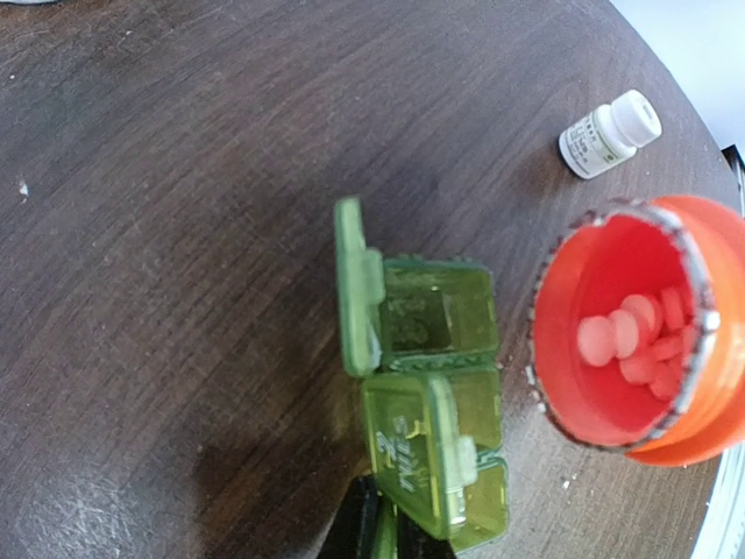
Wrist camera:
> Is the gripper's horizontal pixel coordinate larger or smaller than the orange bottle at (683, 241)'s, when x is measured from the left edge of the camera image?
smaller
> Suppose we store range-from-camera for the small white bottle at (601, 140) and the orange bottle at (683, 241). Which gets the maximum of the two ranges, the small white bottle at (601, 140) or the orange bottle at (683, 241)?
the small white bottle
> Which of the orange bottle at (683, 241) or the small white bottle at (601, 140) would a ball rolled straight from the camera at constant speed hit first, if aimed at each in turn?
the orange bottle
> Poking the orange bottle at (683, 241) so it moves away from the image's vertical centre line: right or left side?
left
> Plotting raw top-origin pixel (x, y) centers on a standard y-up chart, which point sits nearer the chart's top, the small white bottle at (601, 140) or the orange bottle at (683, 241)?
the orange bottle
